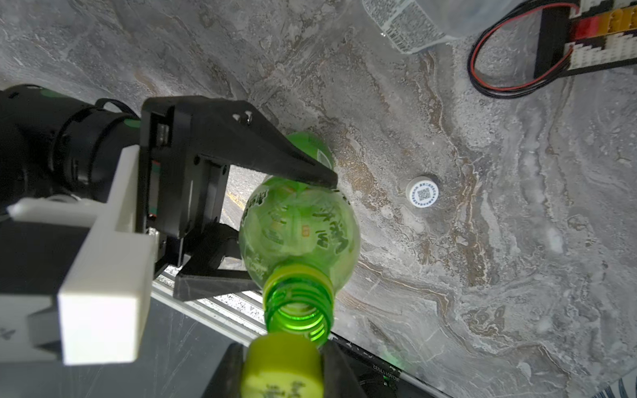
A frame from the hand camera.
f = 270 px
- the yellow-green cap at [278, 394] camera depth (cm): 7.9
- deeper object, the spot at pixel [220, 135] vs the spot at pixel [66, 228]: spot at pixel [220, 135]
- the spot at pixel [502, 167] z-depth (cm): 31.0
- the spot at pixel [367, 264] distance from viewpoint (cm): 34.7
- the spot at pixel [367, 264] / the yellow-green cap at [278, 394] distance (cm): 27.8
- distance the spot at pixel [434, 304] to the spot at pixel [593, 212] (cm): 18.7
